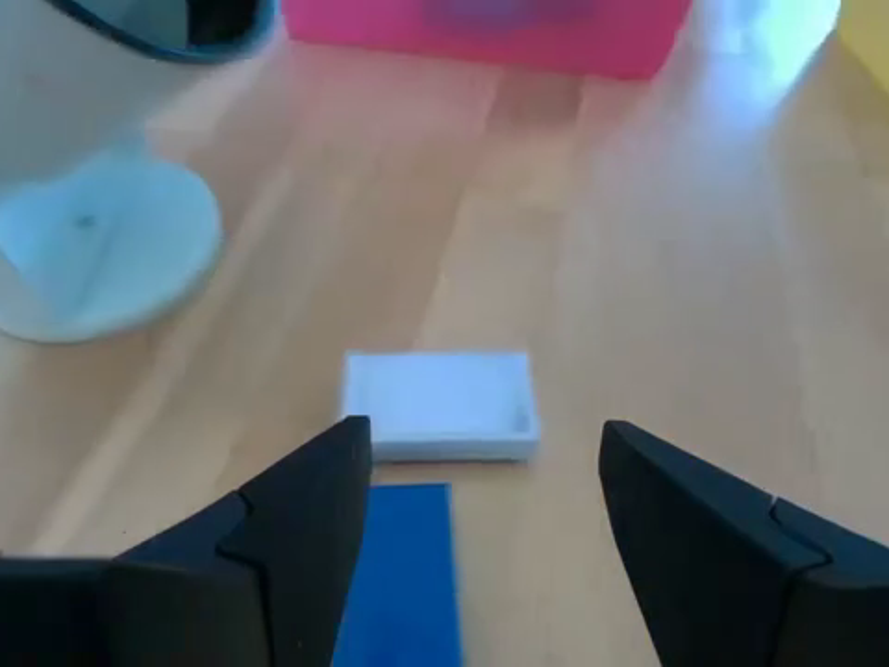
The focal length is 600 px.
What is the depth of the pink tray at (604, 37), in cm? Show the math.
Actual size ≈ 21.9 cm
Opposite edges: (300, 39), (673, 39)
Size in pixels = 673 - 300 = 373 px
Depth = focal length × actual size / size in pixels = 600 × 21.9 / 373 = 35.2 cm
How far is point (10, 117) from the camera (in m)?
0.16
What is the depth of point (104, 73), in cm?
15.7
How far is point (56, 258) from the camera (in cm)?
23.4
